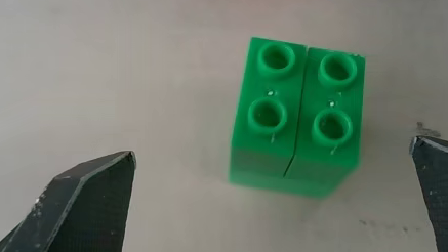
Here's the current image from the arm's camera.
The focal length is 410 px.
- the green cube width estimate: 1.2 inches
